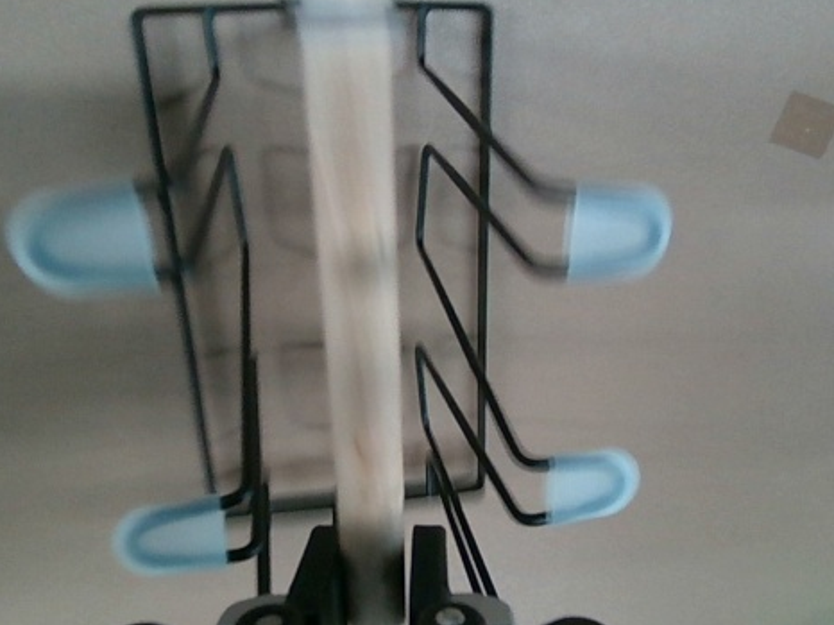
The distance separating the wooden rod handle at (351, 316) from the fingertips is 7cm.
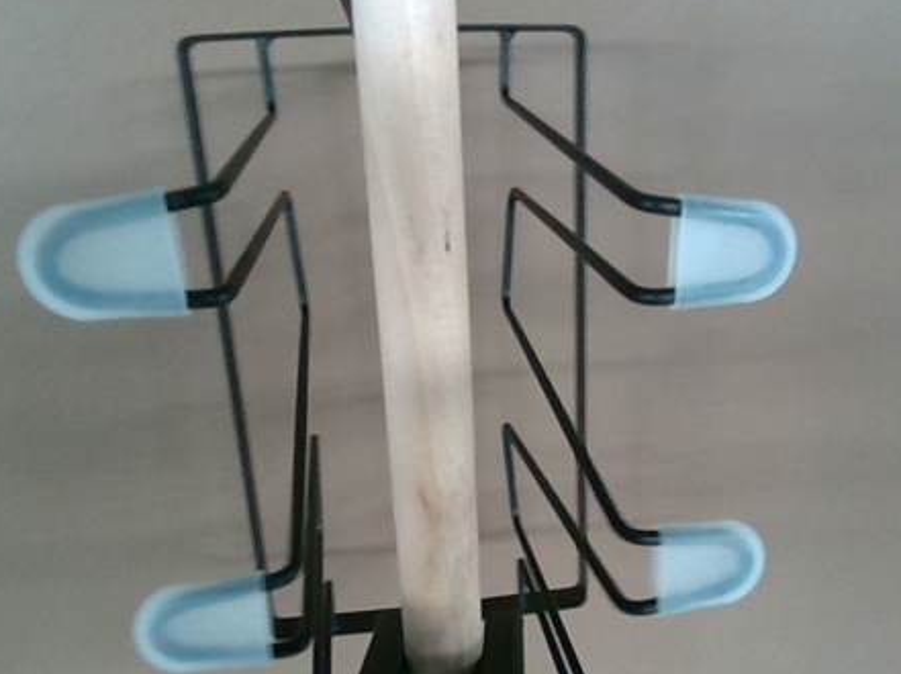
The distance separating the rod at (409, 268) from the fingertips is 9cm.
